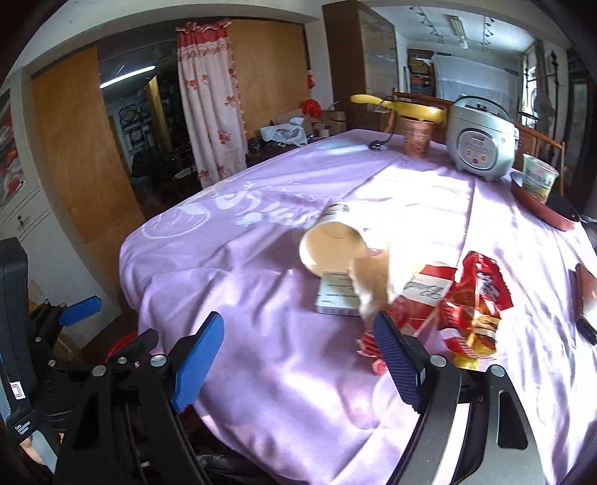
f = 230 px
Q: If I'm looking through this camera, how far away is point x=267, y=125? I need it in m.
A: 2.002 meters, roughly.
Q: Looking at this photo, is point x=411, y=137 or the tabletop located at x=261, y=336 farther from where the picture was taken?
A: Point x=411, y=137, by depth.
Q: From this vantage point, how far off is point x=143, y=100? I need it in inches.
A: Roughly 129.4 inches from the viewpoint.
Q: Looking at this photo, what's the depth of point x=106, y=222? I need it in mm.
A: 1209 millimeters from the camera.
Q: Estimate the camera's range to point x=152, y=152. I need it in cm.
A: Point x=152, y=152 sits about 307.2 centimeters away.
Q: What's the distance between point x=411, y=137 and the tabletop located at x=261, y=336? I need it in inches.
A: roughly 25.2 inches
